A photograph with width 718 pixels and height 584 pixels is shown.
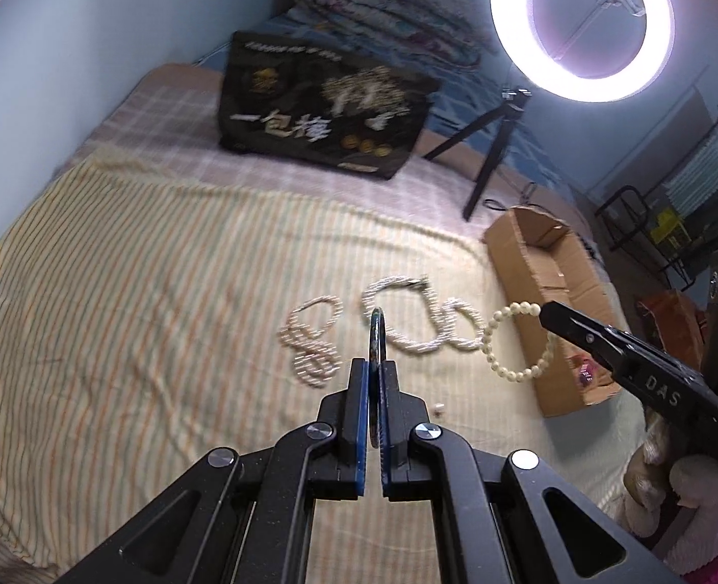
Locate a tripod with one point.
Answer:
(582, 33)

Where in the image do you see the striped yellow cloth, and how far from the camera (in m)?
(140, 324), 0.202 m

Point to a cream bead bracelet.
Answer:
[518,342]

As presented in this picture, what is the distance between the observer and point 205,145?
0.315 meters

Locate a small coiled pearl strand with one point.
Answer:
(314, 342)

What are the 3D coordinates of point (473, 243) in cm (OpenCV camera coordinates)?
(14.7, -6.3, 38.2)

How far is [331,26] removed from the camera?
0.756m

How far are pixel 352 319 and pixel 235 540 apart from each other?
23.2 centimetres

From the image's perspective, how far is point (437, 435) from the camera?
0.225 ft

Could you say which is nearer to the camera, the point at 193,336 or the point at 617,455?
the point at 193,336

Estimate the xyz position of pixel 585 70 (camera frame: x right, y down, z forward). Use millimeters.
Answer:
(277, -275, 238)

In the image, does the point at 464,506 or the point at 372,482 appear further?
the point at 372,482

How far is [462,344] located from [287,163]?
11.06 inches

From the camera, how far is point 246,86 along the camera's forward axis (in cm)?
26.3

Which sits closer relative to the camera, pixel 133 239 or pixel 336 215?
pixel 133 239

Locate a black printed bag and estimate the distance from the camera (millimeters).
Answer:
(319, 115), 307 millimeters

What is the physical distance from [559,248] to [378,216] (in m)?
0.317

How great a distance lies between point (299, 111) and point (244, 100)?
6.3 cm

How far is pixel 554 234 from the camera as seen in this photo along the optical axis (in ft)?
1.381

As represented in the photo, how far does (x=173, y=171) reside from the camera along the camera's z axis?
28.0cm

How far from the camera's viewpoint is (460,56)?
836mm

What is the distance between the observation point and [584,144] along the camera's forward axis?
1.483 m
